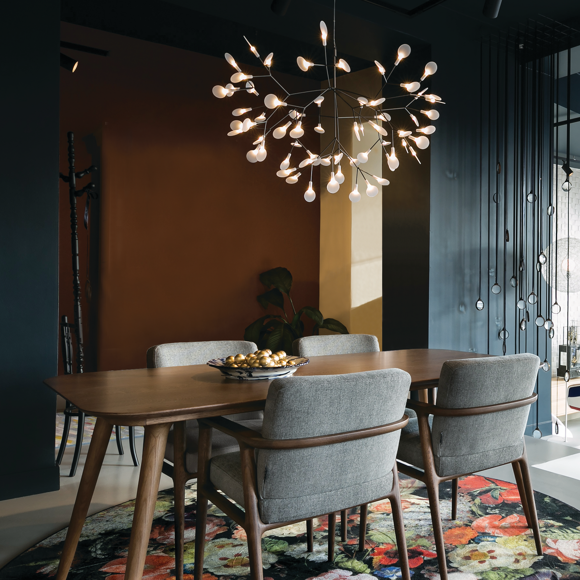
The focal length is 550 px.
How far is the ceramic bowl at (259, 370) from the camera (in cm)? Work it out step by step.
Endpoints: (206, 363), (306, 364)
Real size ≈ 37.4 cm
Size in the image = √((306 - 206)² + (364 - 363)²) = 100 px
Depth = focal length · real size / size in the image = 550 · 37.4 / 100 = 205.7 cm
